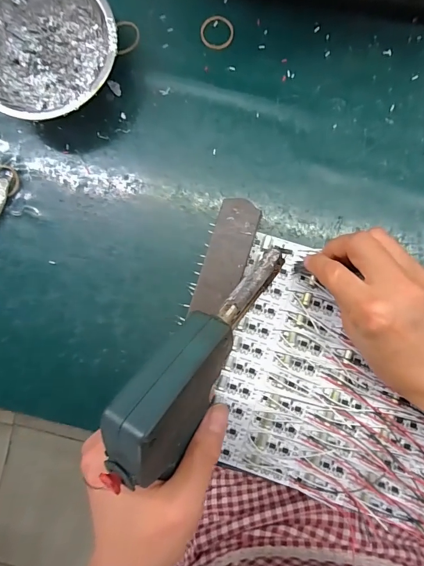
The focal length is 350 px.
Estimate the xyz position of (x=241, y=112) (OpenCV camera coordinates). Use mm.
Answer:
(27, -153, 312)

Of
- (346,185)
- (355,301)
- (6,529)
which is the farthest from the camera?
(6,529)

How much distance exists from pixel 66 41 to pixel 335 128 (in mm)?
258

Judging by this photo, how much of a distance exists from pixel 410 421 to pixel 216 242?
0.22 m

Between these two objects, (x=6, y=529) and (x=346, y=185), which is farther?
(x=6, y=529)

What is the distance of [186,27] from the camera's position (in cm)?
31.7

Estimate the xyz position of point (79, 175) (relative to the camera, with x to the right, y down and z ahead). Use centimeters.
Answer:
(-12.1, -9.9, 32.4)

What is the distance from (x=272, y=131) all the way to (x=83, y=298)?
22.7cm

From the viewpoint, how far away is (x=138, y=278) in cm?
31.5

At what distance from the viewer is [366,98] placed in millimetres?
306

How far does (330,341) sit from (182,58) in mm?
284

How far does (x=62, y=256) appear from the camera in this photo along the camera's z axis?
0.32 m

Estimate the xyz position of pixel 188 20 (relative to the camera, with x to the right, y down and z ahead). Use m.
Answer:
(-0.022, -0.240, 0.317)

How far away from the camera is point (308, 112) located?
1.012 feet

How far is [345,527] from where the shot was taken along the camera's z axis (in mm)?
329

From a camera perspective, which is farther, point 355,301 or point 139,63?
point 139,63

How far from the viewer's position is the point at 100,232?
322mm

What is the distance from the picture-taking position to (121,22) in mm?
321

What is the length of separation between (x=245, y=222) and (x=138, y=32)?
0.21 m

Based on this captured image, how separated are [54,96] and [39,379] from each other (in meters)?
0.26

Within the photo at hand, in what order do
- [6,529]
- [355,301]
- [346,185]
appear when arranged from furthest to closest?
[6,529] > [346,185] > [355,301]

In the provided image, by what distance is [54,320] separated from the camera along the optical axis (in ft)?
1.06
